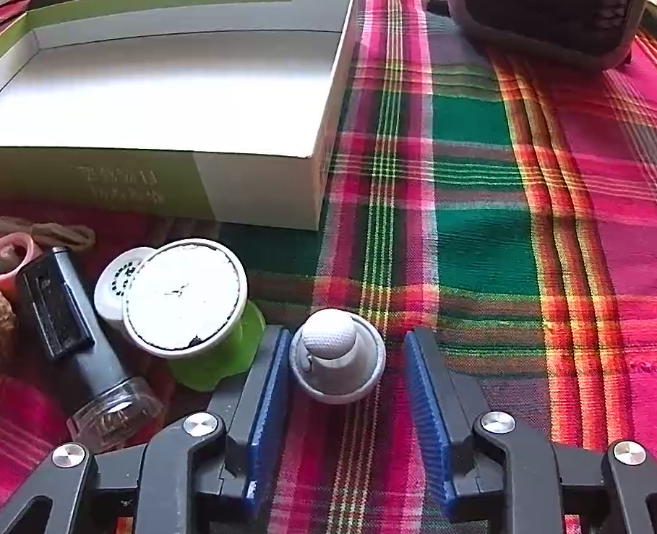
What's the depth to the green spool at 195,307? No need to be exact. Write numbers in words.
one hundred five millimetres
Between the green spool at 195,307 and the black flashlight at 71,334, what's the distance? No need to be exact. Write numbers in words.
forty-three millimetres
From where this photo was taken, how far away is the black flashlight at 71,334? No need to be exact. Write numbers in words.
one hundred twelve millimetres
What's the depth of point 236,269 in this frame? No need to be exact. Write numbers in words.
one hundred ten millimetres
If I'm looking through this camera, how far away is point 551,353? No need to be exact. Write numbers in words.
one hundred twenty-six millimetres
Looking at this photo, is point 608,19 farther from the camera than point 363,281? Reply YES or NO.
YES
